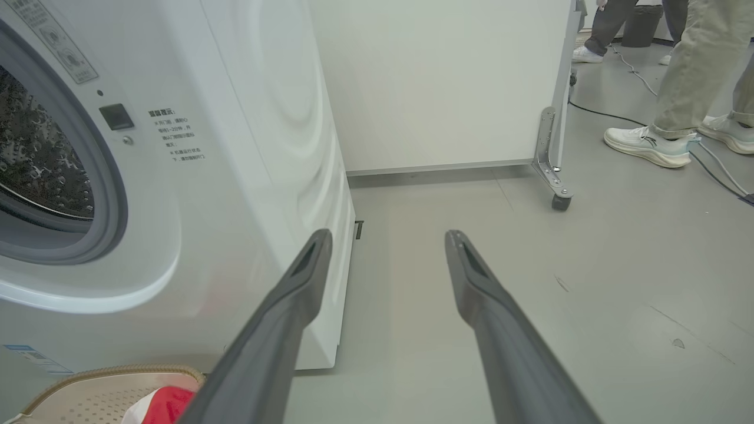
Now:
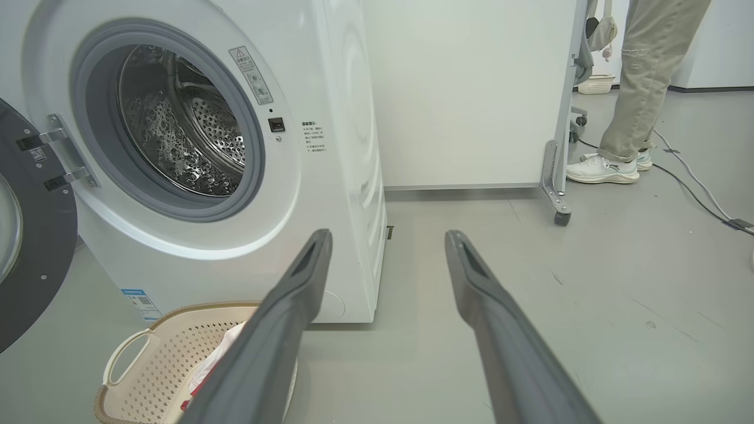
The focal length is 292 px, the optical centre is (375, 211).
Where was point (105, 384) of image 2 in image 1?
out of view
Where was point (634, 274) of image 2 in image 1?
[650, 272]
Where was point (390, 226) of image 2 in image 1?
[359, 221]
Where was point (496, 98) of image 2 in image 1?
[481, 55]
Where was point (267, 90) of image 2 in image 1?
[82, 58]
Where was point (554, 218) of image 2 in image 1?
[551, 202]
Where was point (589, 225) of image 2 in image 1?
[592, 209]
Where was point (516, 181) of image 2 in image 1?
[505, 158]
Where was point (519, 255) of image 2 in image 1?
[513, 253]
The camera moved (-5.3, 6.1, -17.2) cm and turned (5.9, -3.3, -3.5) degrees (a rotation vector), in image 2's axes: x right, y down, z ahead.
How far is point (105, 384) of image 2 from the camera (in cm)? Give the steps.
Same point in image 1: out of view, so can't triangulate
Depth by eye ≈ 42.3 cm
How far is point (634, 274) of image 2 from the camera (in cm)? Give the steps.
Same point in image 1: (650, 272)
Lens distortion: too large to triangulate
Depth by eye ≈ 69.8 cm
